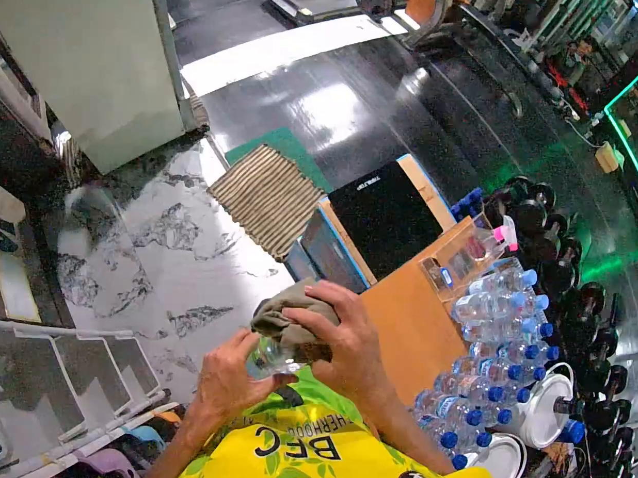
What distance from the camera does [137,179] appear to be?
1460 millimetres

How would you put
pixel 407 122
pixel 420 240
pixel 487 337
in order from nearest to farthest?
pixel 487 337, pixel 420 240, pixel 407 122

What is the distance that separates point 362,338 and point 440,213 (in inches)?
25.87

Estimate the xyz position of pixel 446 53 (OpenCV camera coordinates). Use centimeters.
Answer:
(118.9, -161.6, 230.7)

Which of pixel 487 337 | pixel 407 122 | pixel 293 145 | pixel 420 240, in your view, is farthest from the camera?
pixel 407 122

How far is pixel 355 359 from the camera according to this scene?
0.327m

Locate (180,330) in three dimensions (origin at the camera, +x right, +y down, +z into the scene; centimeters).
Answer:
(-62.2, 42.6, 130.4)

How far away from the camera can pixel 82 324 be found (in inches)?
46.92

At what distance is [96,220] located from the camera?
1353 mm

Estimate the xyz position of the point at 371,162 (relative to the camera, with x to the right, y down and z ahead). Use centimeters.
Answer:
(30.8, -44.3, 179.1)

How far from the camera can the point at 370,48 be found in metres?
2.047

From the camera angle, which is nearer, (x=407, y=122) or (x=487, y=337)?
(x=487, y=337)

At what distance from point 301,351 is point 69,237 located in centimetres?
162.9

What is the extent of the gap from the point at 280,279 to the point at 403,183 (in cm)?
78.6

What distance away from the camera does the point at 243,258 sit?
1464 millimetres

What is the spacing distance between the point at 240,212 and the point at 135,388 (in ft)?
3.157

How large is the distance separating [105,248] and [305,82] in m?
1.523

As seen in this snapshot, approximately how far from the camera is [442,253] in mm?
802

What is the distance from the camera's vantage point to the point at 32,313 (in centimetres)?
89.4

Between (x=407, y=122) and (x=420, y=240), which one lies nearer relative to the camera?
(x=420, y=240)

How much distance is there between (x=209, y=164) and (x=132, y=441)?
4.367ft

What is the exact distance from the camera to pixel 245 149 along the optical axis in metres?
1.656
